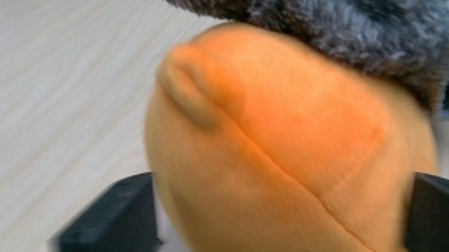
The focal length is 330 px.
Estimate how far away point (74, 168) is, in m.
0.213
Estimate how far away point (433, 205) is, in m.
0.083
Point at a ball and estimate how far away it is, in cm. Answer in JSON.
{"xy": [287, 184], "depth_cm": 9.2}
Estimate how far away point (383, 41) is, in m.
0.106
